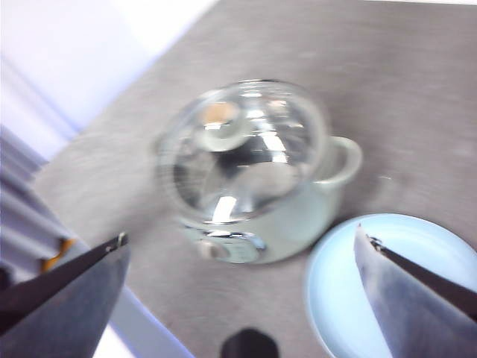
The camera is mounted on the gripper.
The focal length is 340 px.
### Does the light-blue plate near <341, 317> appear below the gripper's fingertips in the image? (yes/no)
Yes

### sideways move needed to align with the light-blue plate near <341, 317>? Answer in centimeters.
Right 1.6 cm

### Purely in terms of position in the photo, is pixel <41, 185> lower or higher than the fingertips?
Higher

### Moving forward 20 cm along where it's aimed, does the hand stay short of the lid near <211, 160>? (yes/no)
Yes

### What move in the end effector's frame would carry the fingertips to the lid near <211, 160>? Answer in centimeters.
Left 5.1 cm, then down 9.2 cm, then forward 38.3 cm

